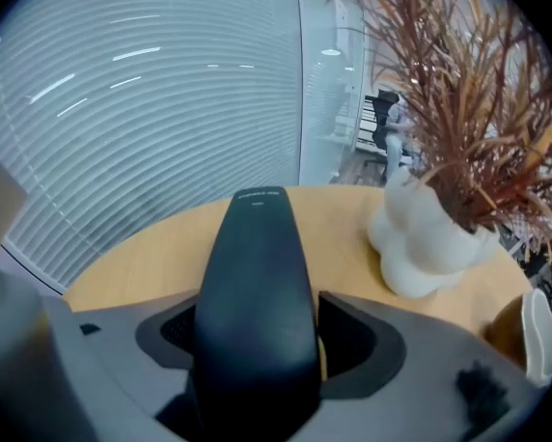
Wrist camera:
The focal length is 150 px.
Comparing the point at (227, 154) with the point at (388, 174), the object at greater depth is the point at (388, 174).
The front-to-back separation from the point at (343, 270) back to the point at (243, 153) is 37.3 centimeters.
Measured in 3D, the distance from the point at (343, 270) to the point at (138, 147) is 44.6 centimeters.
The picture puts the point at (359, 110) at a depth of 177.8 centimeters.
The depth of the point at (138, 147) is 22.9 centimeters.
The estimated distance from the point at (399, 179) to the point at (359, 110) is 267.1 centimeters.
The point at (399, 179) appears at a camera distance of 10.2 centimeters.
